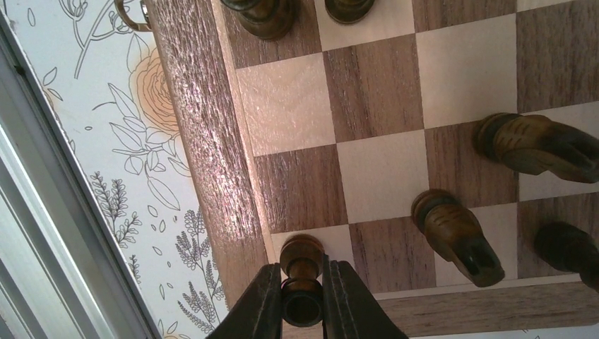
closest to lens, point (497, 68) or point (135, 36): Point (497, 68).
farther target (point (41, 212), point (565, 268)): Point (41, 212).
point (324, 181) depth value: 11 centimetres.
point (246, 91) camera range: 10 centimetres.
